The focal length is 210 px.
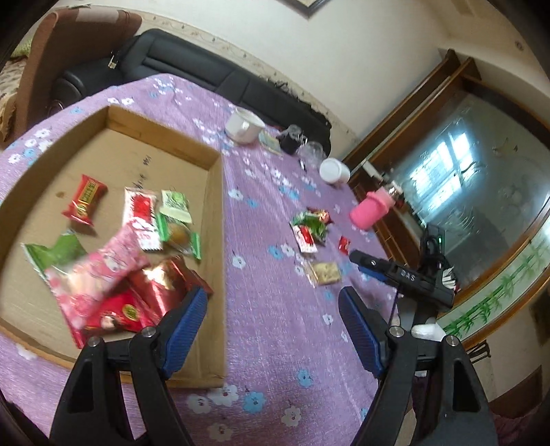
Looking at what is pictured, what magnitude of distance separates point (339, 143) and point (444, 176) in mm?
1818

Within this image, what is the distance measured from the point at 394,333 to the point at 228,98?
1.539 meters

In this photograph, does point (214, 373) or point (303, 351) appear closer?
point (214, 373)

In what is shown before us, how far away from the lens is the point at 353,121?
172.1 cm

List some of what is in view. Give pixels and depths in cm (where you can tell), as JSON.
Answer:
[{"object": "green cake wrapper", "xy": [176, 223], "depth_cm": 18.7}, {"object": "red bar", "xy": [84, 200]}, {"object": "cardboard tray", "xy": [215, 219], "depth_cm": 22.1}, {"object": "green bag", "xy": [52, 252]}, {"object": "white-and-red pack", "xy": [139, 209], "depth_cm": 17.3}, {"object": "pink packet", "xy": [99, 271], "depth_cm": 10.2}]

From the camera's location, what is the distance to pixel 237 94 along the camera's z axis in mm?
1224

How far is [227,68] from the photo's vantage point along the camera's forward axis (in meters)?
1.125

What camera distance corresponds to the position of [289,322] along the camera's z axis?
231 millimetres

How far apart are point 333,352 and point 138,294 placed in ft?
0.779

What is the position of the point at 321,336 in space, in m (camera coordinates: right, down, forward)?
(0.062, 0.134, 0.245)

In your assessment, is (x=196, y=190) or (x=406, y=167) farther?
(x=406, y=167)

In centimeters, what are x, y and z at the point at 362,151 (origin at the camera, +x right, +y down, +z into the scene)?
(79.0, -71.0, 164.7)

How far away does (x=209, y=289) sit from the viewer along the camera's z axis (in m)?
0.165

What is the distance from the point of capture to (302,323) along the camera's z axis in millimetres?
241

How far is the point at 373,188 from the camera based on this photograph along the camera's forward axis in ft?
4.478

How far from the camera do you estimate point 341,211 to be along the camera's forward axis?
2.014ft

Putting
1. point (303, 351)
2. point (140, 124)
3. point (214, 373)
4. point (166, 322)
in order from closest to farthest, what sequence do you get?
point (166, 322) < point (214, 373) < point (303, 351) < point (140, 124)

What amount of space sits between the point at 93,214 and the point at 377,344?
231mm
